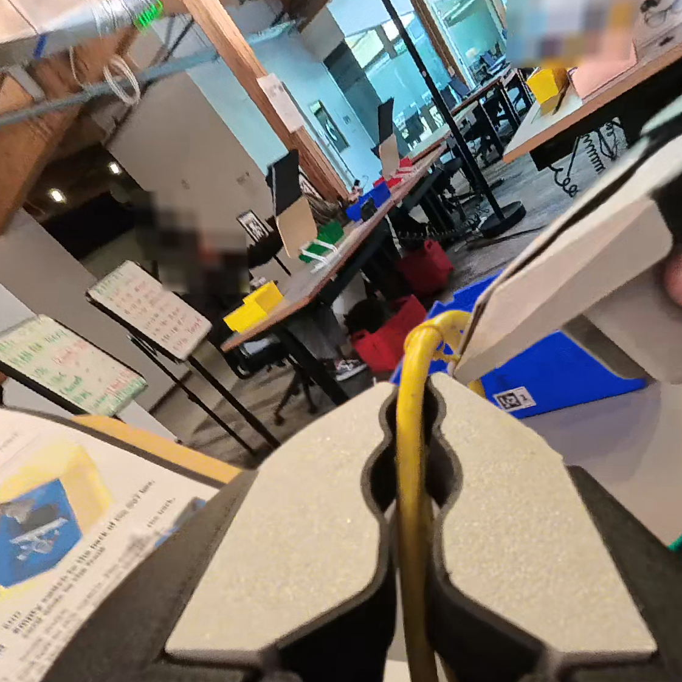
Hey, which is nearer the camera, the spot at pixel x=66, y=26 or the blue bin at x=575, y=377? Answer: the blue bin at x=575, y=377
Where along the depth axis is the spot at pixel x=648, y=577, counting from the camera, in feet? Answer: about 0.2 feet
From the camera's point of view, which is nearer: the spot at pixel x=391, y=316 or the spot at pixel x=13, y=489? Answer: the spot at pixel x=13, y=489
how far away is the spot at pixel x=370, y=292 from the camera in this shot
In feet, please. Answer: about 12.5 feet
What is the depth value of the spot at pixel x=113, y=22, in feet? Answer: about 13.7 feet
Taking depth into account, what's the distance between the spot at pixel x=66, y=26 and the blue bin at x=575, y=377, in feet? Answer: about 14.2 feet
